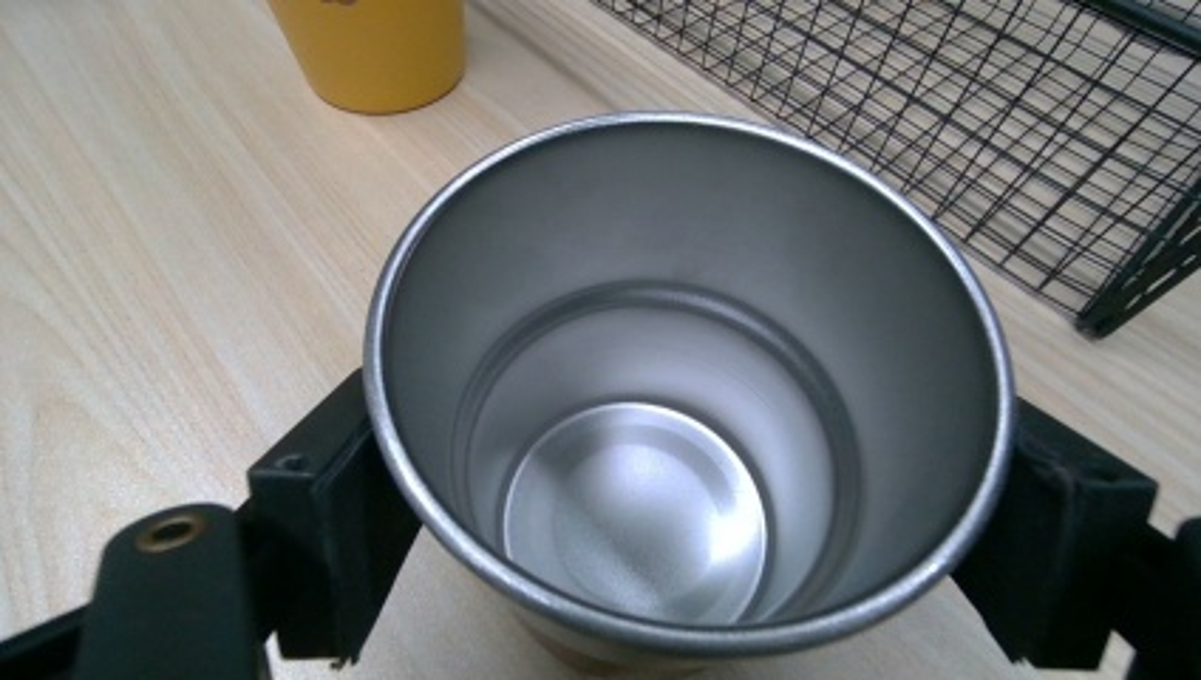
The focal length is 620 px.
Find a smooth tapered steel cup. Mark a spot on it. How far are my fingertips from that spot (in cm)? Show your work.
Where the fingertips would meet: pixel (648, 375), depth ≈ 11.2 cm
Smooth tapered steel cup: pixel (689, 389), depth ≈ 13.3 cm
Ahead = object depth − fingertip depth = 13.3 − 11.2 = 2.1 cm
Right of the fingertips ≈ 1.1 cm
Down from the fingertips ≈ 0.4 cm
Straight-line distance = √(ahead² + right² + down²) = √(2.1² + 1.1² + 0.4²) = 2.4 cm
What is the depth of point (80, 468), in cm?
14.6
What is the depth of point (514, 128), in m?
0.222
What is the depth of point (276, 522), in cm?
6.4
